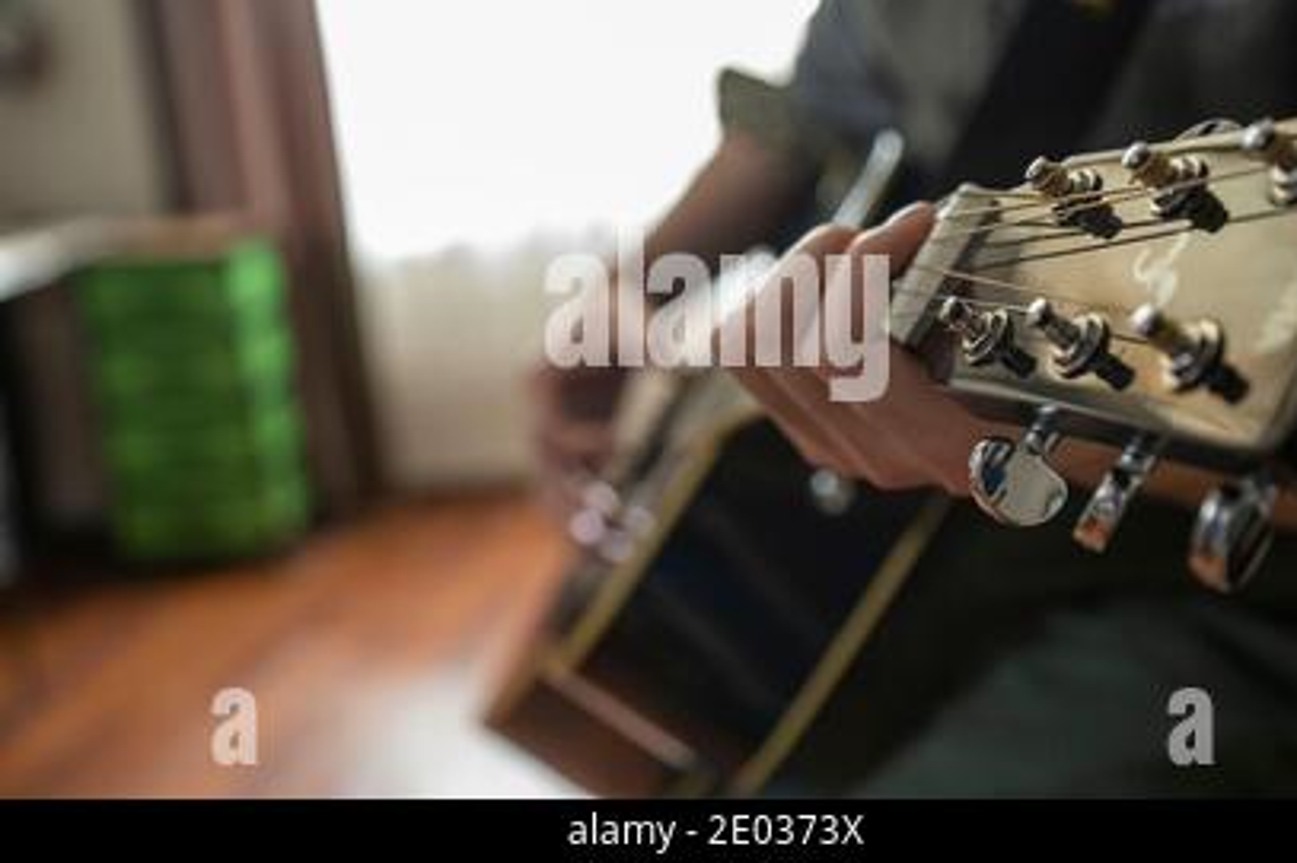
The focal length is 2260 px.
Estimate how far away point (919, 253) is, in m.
0.65
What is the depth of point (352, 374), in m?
2.83
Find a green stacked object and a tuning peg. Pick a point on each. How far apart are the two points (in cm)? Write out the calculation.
Green stacked object: pixel (195, 399), depth: about 255.4 cm
Tuning peg: pixel (1021, 476), depth: about 59.3 cm
Gap across the image: about 66.9 cm
Depth gap = 255.4 - 59.3 = 196.1 cm
Total distance = sqrt(gap across the image^2 + depth gap^2) = sqrt(66.9^2 + 196.1^2) = 207.2 cm
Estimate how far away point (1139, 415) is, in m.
0.58
